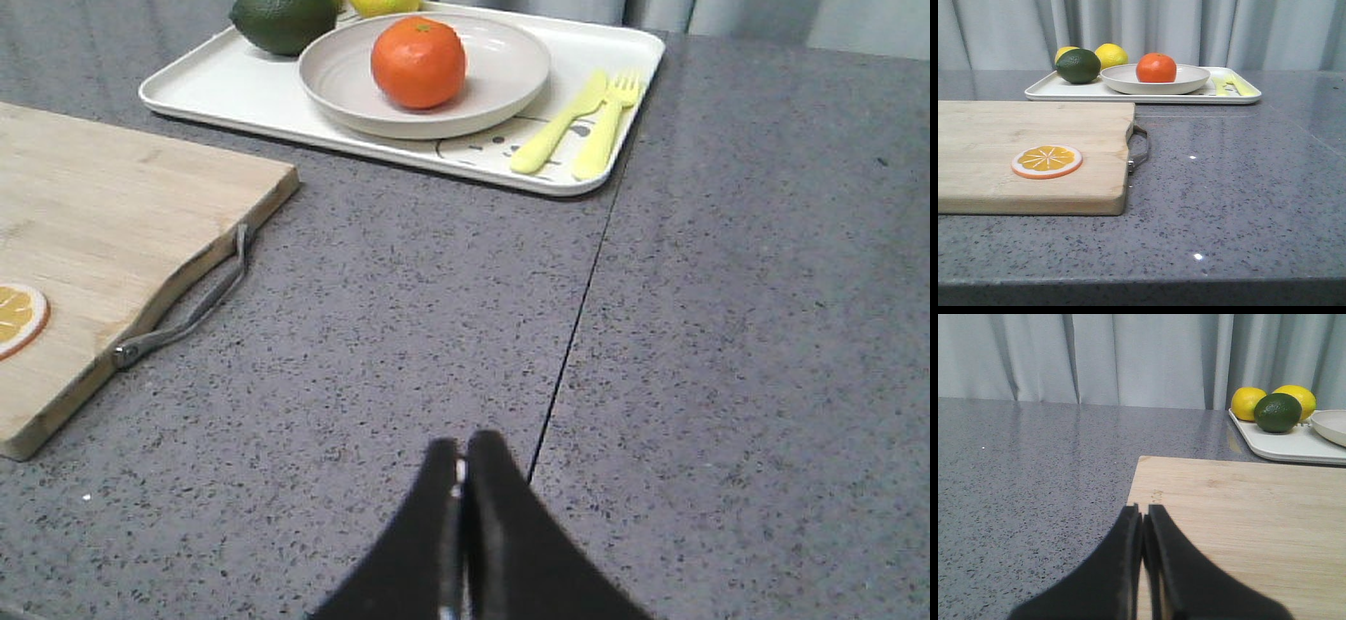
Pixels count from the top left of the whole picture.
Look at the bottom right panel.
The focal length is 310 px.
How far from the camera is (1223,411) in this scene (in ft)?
2.203

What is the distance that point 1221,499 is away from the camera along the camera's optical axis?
0.291 meters

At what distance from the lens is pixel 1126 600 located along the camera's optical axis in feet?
0.211

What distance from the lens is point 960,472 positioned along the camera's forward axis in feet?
1.197

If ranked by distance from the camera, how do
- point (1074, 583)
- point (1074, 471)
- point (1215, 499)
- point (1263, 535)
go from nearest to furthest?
1. point (1074, 583)
2. point (1263, 535)
3. point (1215, 499)
4. point (1074, 471)

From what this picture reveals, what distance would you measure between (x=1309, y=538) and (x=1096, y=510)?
179 mm

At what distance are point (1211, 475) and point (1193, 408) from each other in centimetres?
38.1

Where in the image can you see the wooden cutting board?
(1243,530)

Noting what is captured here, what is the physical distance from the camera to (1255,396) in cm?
56.6

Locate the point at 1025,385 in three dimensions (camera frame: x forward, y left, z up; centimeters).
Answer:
(68.6, 25.5, 14.8)

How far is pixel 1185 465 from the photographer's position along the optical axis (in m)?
0.356

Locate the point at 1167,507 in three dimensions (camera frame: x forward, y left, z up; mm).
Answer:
(272, -21, -48)

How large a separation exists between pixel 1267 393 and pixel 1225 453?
1.138 ft

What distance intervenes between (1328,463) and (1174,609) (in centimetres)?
42.2

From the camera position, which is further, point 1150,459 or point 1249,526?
point 1150,459

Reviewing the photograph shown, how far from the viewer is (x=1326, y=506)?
0.285 meters

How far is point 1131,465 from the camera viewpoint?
39.2cm

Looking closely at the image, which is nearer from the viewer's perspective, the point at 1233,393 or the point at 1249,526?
the point at 1249,526
